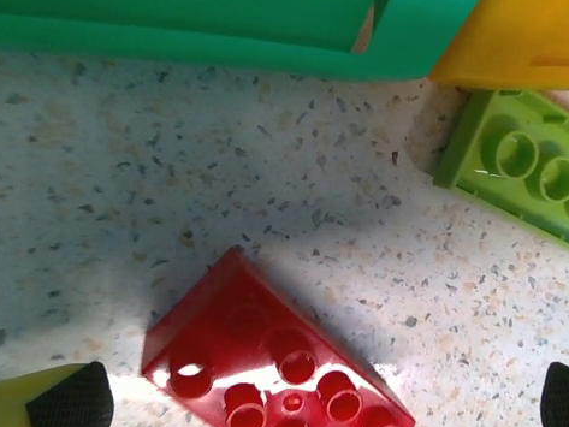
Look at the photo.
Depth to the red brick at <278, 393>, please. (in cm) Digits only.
10.9
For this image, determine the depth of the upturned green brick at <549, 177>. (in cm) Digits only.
12.5
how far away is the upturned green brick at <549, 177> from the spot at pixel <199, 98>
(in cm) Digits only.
9.6
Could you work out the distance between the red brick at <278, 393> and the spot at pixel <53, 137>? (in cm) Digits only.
7.6
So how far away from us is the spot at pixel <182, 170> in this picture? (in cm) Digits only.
11.2
